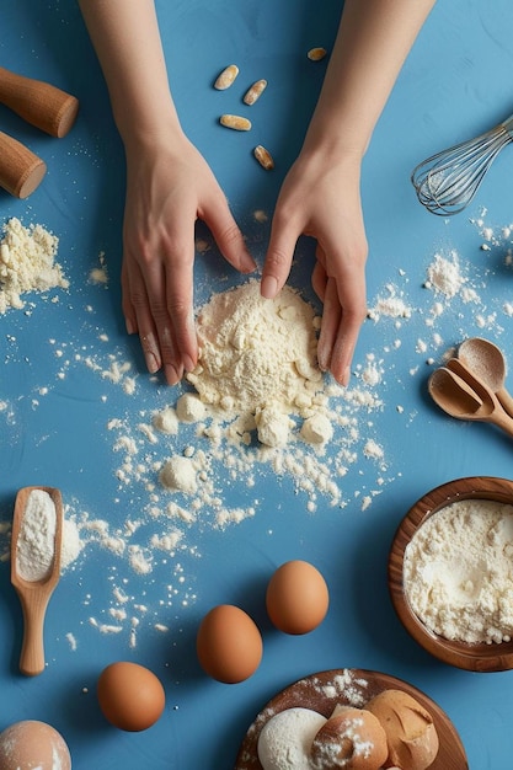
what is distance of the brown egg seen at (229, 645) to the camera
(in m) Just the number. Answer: 0.984
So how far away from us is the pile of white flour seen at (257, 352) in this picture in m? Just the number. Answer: 1.020
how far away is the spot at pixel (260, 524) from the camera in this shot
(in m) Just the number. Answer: 1.041
